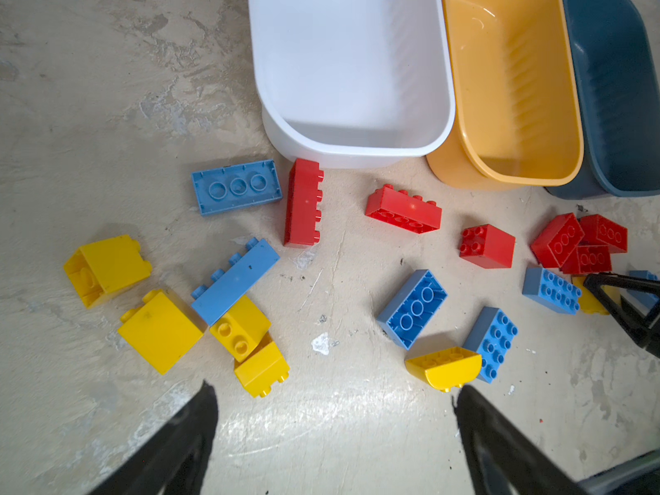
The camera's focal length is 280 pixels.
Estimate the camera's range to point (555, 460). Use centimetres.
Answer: Approximately 30.8 centimetres.
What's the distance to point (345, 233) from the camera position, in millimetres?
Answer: 255 millimetres from the camera.
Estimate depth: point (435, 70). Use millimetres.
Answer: That's 237 millimetres.
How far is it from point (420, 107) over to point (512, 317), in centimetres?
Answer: 23.6 centimetres or so.
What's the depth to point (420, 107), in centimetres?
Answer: Estimated at 25.2 centimetres.
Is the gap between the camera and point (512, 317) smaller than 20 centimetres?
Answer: no
